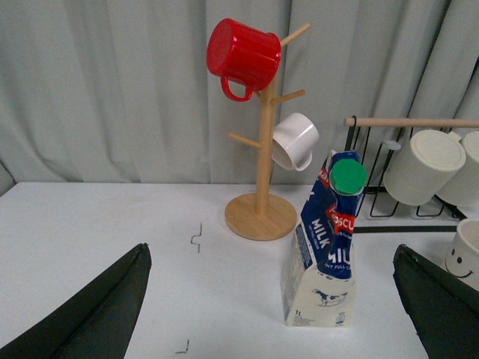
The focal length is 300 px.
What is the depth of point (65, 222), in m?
0.514
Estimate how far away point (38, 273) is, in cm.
41.7
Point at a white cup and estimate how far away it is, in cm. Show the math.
Location: (295, 134)
Opposite edges: (284, 169), (303, 115)
Apparent size = √((303 - 284)² + (169 - 115)²) = 57 px
Real size ≈ 9.2 cm
Distance from the camera = focal length · real size / apparent size = 300 · 9.2 / 57 = 48.4 cm
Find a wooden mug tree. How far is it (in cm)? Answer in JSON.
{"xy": [260, 216], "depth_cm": 51.4}
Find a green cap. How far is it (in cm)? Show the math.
Location: (348, 176)
Opposite edges: (330, 177), (367, 177)
Apparent size = 367 - 330 = 37 px
Real size ≈ 3.1 cm
Distance from the camera = focal length · real size / apparent size = 300 · 3.1 / 37 = 25.1 cm
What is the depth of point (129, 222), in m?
0.516
